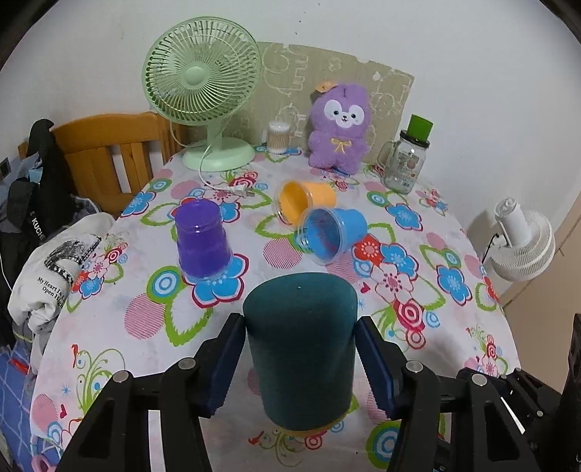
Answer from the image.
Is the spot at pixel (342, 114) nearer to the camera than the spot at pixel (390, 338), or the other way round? spot at pixel (390, 338)
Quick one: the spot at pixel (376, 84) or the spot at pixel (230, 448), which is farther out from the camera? spot at pixel (376, 84)
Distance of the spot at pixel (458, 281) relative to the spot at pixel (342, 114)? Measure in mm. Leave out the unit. 419
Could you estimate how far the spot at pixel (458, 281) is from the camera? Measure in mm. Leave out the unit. 333
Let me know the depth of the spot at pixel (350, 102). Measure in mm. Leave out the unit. 475
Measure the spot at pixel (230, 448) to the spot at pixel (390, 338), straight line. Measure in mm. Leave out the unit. 217
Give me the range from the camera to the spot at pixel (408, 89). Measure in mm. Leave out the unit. 474
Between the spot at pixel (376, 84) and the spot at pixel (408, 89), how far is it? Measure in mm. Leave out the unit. 90
